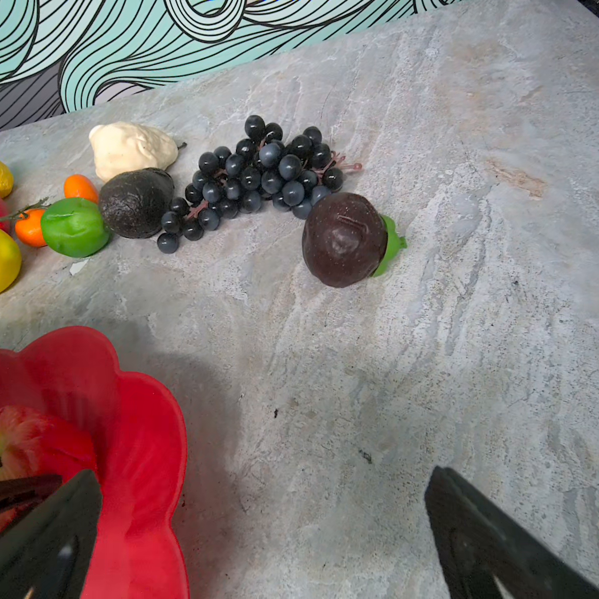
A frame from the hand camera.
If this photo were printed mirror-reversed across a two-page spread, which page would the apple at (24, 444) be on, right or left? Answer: right
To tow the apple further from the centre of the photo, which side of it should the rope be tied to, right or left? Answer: left
